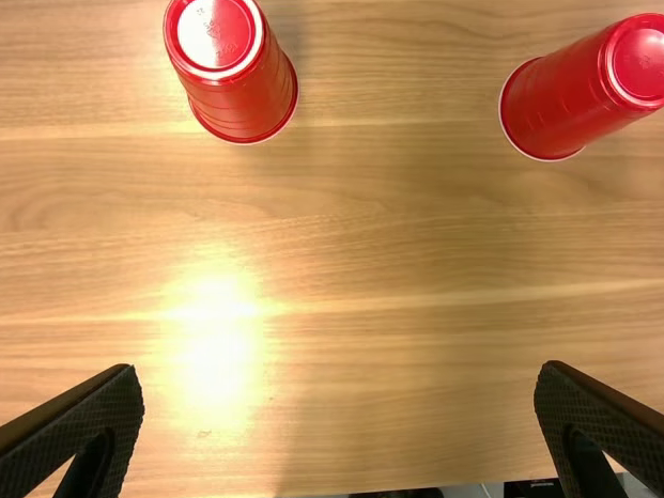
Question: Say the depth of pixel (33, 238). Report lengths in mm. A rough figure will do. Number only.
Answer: 362

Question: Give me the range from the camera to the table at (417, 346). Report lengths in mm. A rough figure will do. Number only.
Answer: 388

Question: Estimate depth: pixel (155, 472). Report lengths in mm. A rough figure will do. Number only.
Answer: 382

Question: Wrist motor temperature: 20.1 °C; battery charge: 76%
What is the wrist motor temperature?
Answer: 20.1 °C

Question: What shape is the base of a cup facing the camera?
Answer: Round

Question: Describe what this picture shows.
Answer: Two upside-down red cups stand apart on a shiny wood-grain table, seen from above with two dark gripper fingers at the bottom corners.

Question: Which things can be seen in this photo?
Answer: Two red cups, a wooden table and a pair of black gripper fingers are in view.

